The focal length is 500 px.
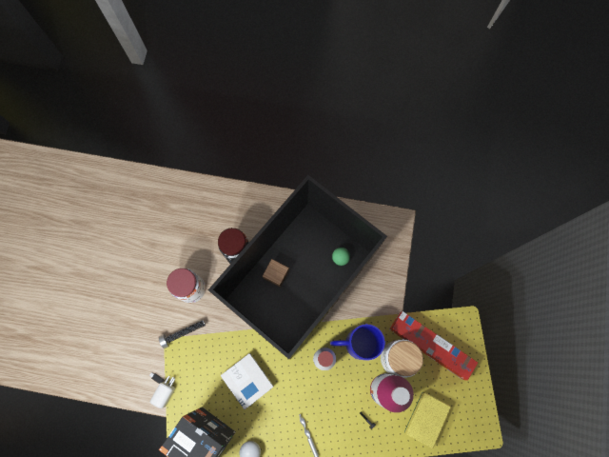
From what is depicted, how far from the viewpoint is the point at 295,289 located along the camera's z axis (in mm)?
1120

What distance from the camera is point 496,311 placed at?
142.5 cm

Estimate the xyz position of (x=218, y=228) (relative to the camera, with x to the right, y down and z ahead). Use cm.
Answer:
(-19.8, -0.1, 115.8)

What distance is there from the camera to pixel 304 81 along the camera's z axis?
6.945ft

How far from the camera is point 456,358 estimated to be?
105.1 centimetres

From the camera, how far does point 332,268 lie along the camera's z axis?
44.55 inches

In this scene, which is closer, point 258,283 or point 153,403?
point 153,403

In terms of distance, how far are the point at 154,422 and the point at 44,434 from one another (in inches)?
15.22

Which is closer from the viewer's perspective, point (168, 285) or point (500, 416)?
point (168, 285)

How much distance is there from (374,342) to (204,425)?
0.391 metres

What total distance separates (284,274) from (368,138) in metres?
1.117

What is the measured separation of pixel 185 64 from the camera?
213.5 centimetres

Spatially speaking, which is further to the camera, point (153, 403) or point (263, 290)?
point (263, 290)

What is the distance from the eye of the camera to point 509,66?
2.138 m

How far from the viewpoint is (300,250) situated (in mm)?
1142

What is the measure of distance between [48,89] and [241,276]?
154.2 centimetres

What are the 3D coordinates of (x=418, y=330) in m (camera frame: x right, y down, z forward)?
(0.241, 0.216, 1.065)
